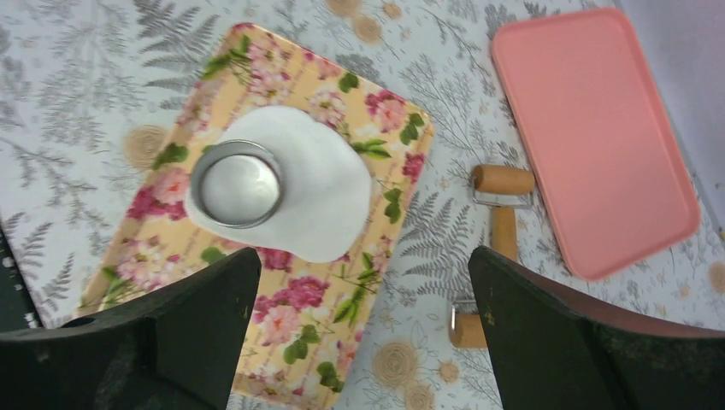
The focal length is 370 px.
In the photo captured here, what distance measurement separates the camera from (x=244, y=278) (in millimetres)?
129

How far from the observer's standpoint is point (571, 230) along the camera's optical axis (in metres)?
0.415

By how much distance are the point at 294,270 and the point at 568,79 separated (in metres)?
0.390

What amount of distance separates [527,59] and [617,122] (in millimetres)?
143

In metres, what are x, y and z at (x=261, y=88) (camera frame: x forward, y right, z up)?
(0.341, -0.097, 0.112)

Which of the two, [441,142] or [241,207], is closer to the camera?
[241,207]

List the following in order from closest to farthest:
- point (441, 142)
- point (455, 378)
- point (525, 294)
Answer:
point (525, 294) → point (455, 378) → point (441, 142)

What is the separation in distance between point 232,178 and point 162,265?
3.53 inches

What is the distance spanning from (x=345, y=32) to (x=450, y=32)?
0.397 ft

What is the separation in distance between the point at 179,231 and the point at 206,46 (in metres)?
0.171

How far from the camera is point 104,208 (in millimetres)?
296

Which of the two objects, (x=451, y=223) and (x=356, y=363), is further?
(x=451, y=223)

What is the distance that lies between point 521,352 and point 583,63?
18.66 inches

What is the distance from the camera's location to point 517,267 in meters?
0.113

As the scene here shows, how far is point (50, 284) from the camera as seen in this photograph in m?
0.280

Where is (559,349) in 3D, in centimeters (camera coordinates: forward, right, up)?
(8.1, 4.3, -3.1)

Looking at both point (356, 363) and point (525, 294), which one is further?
point (356, 363)

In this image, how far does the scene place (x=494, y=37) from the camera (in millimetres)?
412

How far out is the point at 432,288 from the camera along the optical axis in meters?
0.363

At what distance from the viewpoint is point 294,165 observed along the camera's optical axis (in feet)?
1.076

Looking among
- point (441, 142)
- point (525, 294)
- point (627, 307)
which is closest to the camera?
point (525, 294)

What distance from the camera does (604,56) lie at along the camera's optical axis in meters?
0.464

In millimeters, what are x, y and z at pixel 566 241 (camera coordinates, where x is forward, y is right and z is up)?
(410, 224, -36)
